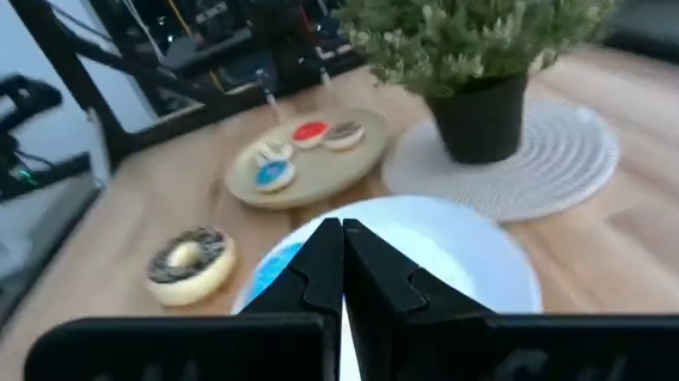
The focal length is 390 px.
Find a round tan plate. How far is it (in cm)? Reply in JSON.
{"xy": [329, 170], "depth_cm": 43.7}
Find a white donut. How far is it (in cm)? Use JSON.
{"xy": [190, 266], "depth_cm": 33.5}
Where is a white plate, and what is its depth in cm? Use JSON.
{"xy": [459, 245], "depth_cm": 27.3}
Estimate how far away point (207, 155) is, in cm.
62.9
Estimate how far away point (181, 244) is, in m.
0.369
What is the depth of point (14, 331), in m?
0.390
